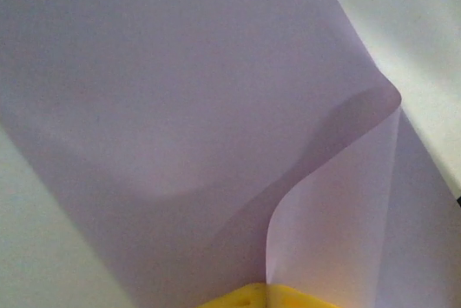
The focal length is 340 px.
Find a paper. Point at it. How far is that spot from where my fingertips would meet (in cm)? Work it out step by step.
Where the fingertips would meet: pixel (263, 302), depth ≈ 9.4 cm
Paper: pixel (169, 97), depth ≈ 9.2 cm
Forward = object depth − fingertip depth = 9.2 − 9.4 = -0.2 cm
Right of the fingertips ≈ -2.5 cm
Down from the fingertips ≈ -5.6 cm
Distance = √(forward² + right² + down²) = √((-0.2)² + (-2.5)² + (-5.6)²) = 6.1 cm
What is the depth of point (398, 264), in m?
0.11
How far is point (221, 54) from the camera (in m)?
0.10
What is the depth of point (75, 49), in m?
0.09
